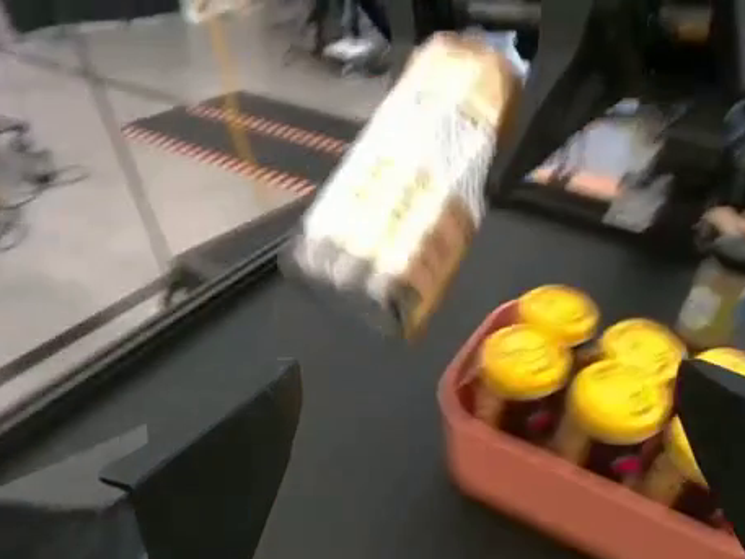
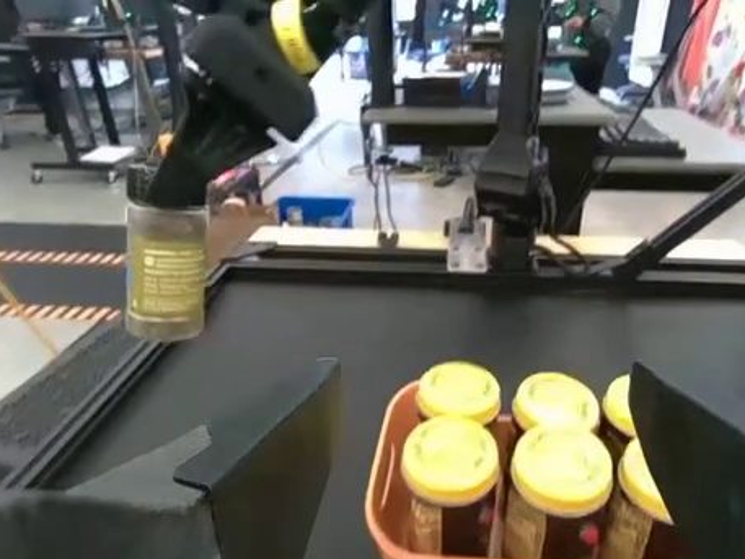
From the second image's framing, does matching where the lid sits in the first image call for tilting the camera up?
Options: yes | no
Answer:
no
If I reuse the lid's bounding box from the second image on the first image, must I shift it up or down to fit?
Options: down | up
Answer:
up
